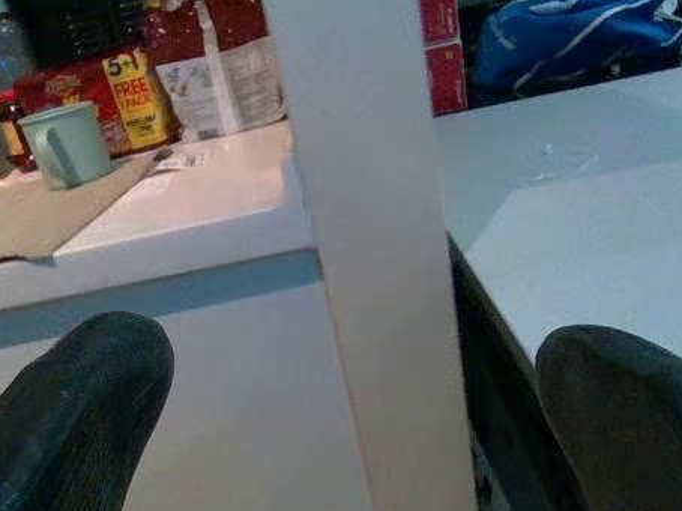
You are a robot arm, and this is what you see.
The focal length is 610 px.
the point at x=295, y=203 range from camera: 42.9 cm.
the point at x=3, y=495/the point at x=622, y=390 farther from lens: The point at x=622, y=390.
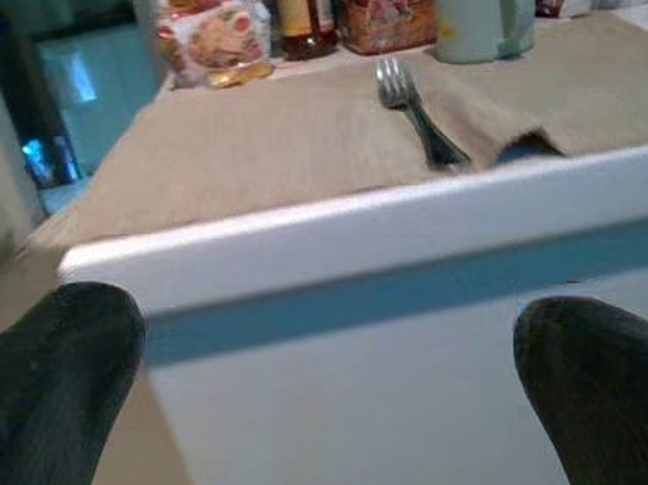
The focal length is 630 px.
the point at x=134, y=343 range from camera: 9.7 cm.
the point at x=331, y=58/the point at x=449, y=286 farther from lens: The point at x=331, y=58.
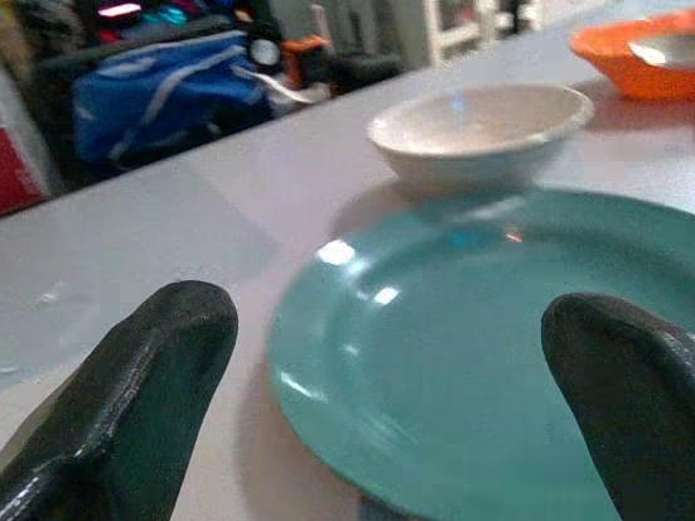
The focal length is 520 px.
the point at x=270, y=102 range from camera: 82.2 cm.
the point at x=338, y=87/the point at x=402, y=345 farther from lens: The point at x=338, y=87.
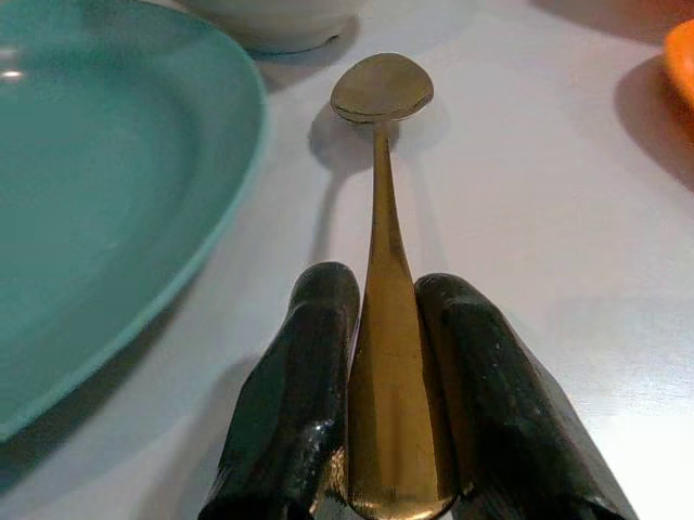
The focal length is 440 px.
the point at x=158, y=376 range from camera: 11.8 cm.
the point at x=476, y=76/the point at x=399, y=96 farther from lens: The point at x=476, y=76.
